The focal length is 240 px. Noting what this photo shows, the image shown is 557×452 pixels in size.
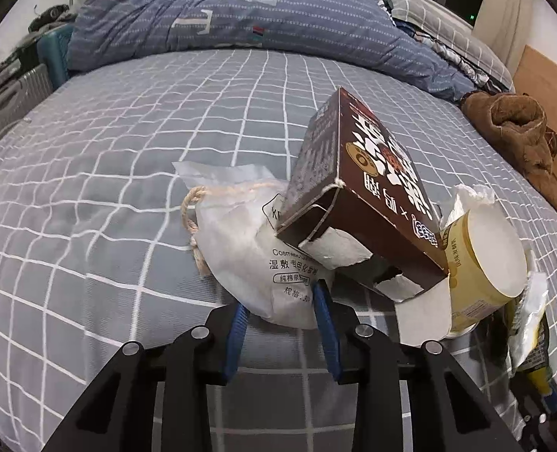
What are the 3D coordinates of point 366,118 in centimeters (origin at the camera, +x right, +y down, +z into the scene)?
(6.7, -8.3, 15.8)

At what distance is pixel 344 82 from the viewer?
0.442 m

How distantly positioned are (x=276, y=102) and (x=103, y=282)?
0.310 m

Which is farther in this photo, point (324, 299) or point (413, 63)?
point (413, 63)

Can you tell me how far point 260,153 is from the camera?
21.7 centimetres

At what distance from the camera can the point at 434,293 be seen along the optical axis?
0.106 meters

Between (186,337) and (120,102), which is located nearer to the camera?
(186,337)

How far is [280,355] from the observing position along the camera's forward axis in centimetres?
11.7

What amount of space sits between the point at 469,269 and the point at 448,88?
86.3cm

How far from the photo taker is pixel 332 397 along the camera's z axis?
4.07 inches

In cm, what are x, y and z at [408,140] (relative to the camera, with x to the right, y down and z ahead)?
(19.5, -12.9, 29.6)

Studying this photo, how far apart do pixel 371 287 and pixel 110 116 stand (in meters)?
0.396

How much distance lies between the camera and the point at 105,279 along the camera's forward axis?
0.387 feet

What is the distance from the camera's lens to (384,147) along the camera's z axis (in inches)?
5.48

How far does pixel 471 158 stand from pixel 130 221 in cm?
52.2

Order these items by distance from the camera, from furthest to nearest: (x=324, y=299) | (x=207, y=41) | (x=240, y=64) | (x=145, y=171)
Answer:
(x=207, y=41), (x=240, y=64), (x=145, y=171), (x=324, y=299)

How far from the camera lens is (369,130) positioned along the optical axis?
14.2 centimetres

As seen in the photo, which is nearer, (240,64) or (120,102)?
(120,102)

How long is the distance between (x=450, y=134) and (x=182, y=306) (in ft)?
1.825

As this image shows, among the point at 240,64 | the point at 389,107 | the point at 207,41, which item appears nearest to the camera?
the point at 389,107

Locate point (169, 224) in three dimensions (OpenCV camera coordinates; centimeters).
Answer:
(-7.8, -0.1, 15.5)

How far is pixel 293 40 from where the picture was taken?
526 millimetres

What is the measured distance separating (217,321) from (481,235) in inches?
5.65
